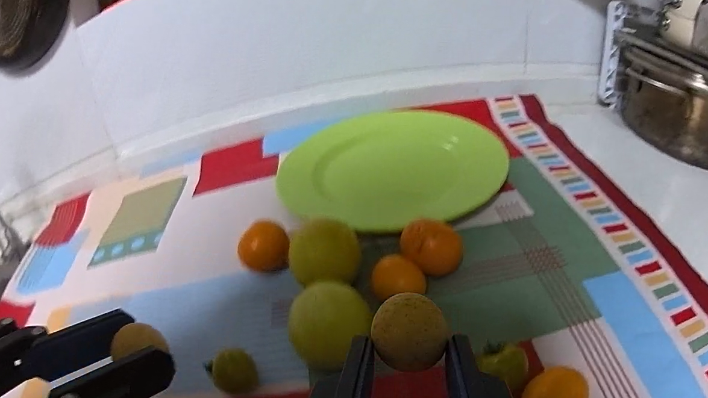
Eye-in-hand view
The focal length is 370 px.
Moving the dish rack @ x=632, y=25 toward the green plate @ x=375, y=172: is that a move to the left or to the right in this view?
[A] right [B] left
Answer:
[B]
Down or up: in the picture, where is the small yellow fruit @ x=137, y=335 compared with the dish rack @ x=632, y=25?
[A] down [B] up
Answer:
[A]
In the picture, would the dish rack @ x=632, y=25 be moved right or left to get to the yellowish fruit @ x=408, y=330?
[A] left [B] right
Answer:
[A]
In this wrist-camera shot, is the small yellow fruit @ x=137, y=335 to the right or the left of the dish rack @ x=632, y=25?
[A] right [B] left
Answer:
[B]
